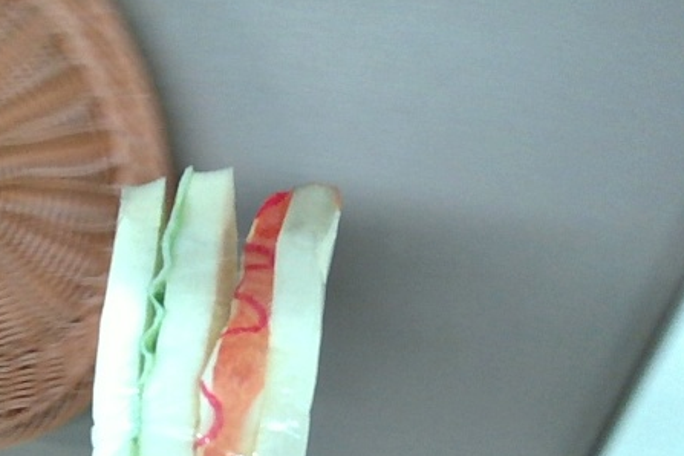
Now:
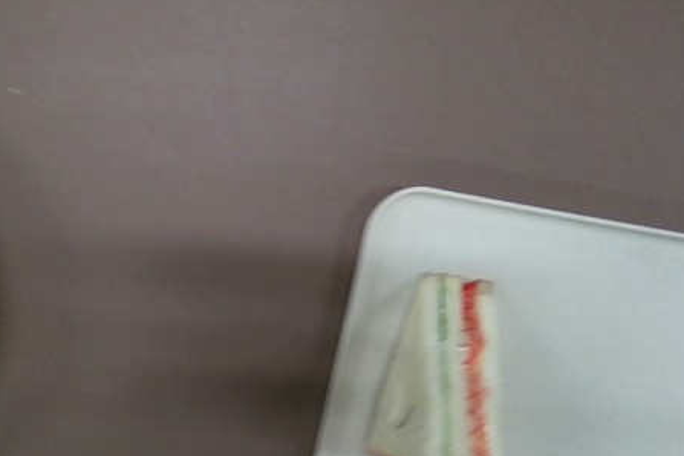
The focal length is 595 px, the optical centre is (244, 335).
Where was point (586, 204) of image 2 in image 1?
out of view
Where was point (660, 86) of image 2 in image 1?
out of view
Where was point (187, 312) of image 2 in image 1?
[451, 275]
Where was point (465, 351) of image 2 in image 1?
out of view
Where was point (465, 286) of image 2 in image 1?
out of view
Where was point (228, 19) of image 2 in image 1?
out of view
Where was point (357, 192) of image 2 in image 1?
out of view
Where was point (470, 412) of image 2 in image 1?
out of view
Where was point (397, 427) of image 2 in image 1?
out of view
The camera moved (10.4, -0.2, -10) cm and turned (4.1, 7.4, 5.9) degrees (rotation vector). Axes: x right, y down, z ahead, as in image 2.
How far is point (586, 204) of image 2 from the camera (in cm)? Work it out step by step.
In image 1: out of view, so can't triangulate
Estimated depth ≈ 39.5 cm
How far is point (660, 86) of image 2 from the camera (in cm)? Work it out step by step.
In image 1: out of view, so can't triangulate
Estimated depth ≈ 37.4 cm
